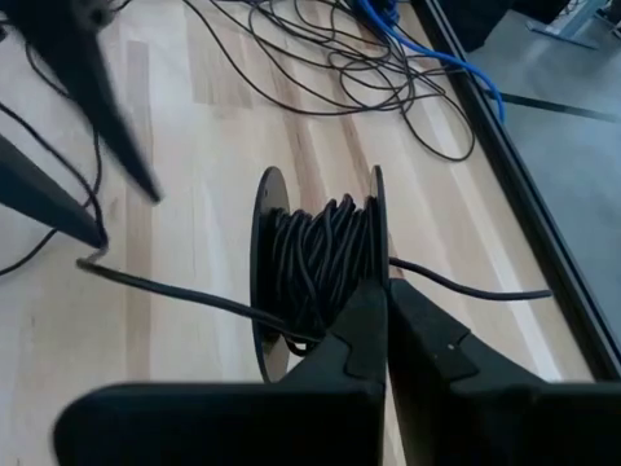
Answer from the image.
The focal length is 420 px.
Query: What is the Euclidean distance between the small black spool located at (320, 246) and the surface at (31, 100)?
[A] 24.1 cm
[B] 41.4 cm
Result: [A]
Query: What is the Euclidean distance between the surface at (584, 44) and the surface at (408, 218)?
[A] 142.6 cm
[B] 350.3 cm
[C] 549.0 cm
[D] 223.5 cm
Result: [B]
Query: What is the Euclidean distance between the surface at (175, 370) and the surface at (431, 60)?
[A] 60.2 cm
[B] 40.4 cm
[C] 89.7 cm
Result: [B]
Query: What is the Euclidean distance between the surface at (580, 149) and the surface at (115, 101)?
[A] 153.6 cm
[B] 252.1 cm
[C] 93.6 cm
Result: [B]
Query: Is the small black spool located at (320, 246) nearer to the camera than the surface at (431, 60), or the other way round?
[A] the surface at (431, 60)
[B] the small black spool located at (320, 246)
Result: [B]
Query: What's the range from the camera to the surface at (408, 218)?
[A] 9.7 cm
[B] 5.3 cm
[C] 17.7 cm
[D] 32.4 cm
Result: [D]
